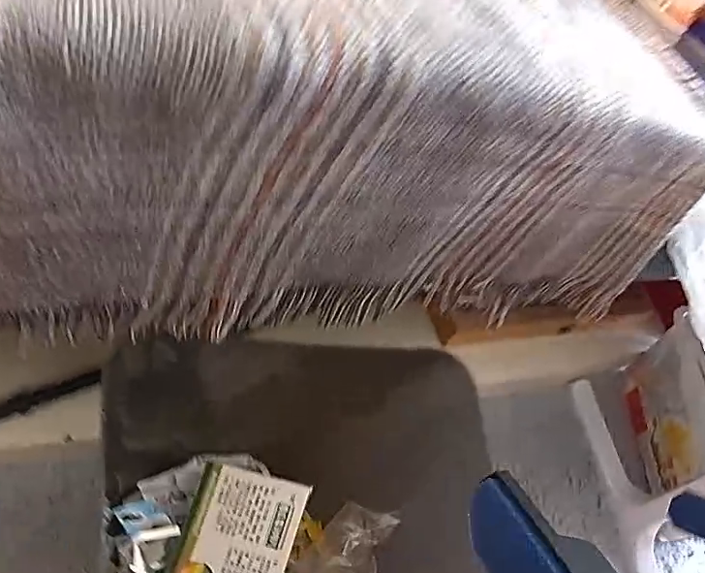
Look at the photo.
- Let me know the depth of the spot at pixel (x=608, y=24). In cm, please.
- approx. 30 centimetres
- Please estimate how far the spot at pixel (x=675, y=245) lies from the spot at pixel (x=500, y=569). In cm, please.
- approx. 46 centimetres
- How much distance separates the camera from the spot at pixel (x=506, y=290) (cm)?
- approx. 33 centimetres
- Please determine how far apart the spot at pixel (x=592, y=161) and the spot at pixel (x=214, y=80) are. In cm, please.
- approx. 17 centimetres
- What's the range from the camera to the spot at pixel (x=214, y=80) (cm)?
- approx. 15 centimetres
- Please tell me the depth of the spot at pixel (x=583, y=303) as seen from the camera. In cm, please.
- approx. 37 centimetres
- What depth would a depth sensor at the camera report for the spot at pixel (x=592, y=161) (cm)?
- approx. 24 centimetres
